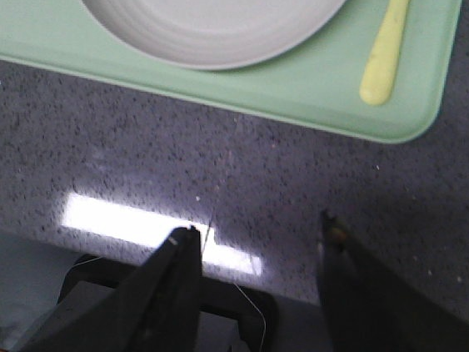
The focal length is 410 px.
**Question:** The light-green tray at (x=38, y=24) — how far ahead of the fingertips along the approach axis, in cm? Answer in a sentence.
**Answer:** Along the gripper's pointing direction, the light-green tray at (x=38, y=24) lies ahead of the fingertips by 23.7 centimetres.

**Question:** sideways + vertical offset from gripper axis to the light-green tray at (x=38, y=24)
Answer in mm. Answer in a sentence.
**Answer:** To line the gripper up with the light-green tray at (x=38, y=24) in its own frame, it should move 170 millimetres to the left and 43 millimetres up.

